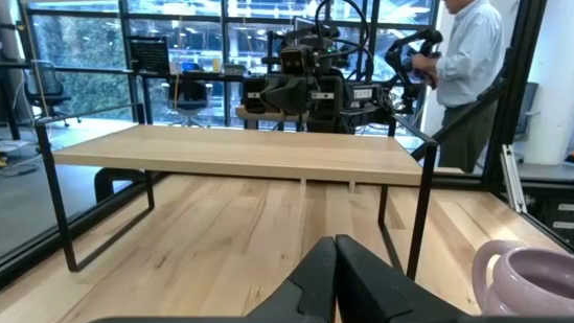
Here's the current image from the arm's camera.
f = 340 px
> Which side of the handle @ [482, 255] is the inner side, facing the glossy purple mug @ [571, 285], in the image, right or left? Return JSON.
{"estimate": "right"}
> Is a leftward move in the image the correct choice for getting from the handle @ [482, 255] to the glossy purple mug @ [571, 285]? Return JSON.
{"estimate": "no"}
